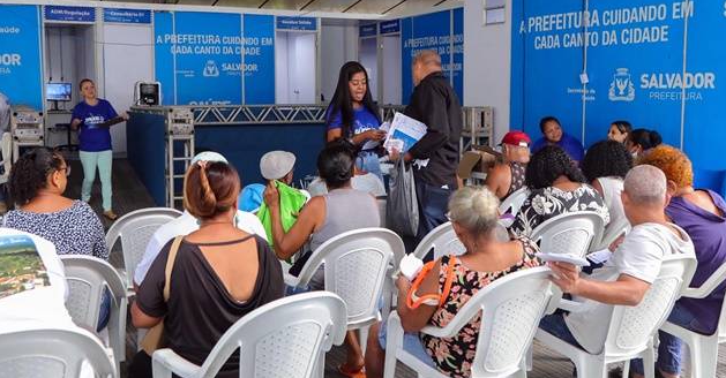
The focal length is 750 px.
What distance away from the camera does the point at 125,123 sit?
1148 cm

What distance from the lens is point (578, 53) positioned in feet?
24.5

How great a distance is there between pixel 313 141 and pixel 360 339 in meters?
5.60

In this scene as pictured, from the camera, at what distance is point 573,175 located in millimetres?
3831

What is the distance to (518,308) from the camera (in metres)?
2.58

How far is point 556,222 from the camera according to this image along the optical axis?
363cm

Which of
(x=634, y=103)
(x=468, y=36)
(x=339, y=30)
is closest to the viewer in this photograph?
(x=634, y=103)

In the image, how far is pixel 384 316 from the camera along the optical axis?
11.4 feet

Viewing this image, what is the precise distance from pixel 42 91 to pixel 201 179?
917cm

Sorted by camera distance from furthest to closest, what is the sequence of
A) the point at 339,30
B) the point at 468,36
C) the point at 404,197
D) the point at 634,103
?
the point at 339,30 > the point at 468,36 > the point at 634,103 > the point at 404,197

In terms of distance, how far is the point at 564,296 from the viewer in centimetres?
351

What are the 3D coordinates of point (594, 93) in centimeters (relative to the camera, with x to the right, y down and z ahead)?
(222, -92, 732)

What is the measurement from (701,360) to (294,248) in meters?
1.72

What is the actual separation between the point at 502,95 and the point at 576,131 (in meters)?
1.22

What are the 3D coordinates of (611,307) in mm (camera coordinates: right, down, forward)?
(899, 429, 2794)

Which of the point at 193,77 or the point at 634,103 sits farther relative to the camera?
the point at 193,77

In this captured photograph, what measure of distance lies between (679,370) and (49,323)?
2923 mm

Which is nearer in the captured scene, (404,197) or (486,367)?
(486,367)

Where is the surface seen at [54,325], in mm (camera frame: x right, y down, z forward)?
(-763, 339, 1809)

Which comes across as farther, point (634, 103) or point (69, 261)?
point (634, 103)

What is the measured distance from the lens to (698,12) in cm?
630

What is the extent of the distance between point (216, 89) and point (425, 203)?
26.0 ft

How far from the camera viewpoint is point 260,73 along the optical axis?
1210 centimetres
